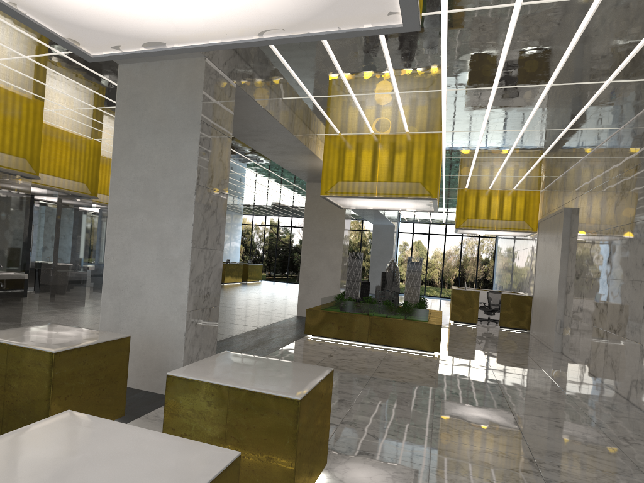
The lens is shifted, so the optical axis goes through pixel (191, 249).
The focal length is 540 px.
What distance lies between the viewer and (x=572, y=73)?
9.35 m

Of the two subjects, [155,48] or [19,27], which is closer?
[155,48]

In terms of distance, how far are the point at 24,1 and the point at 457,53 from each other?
24.6 feet

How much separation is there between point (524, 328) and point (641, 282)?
13.1 metres

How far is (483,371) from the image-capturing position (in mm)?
12563

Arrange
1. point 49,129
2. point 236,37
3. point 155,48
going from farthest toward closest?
point 49,129 → point 155,48 → point 236,37

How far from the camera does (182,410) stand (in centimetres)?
500

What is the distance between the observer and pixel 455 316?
76.7 ft

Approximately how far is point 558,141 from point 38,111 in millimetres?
13633

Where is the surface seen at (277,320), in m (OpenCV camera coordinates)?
(3.12, 2.57, 19.49)

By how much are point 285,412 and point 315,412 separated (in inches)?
27.9

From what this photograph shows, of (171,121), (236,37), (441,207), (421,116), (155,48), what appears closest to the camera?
(236,37)

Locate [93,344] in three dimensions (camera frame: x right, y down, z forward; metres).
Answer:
(-1.15, 1.11, 6.28)

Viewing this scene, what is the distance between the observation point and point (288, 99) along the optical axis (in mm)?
12193

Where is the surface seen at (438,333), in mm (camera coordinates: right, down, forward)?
(6568, 2240, 14321)

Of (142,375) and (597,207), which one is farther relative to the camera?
(597,207)

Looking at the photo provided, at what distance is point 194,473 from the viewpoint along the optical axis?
2847 mm

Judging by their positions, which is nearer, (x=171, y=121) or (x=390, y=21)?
(x=390, y=21)

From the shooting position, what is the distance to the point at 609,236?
12.7 m

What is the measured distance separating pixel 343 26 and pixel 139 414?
5.53 metres

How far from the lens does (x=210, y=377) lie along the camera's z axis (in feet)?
16.5

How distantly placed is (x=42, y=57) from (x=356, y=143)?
880 centimetres

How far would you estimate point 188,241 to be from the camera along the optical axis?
8.43 m
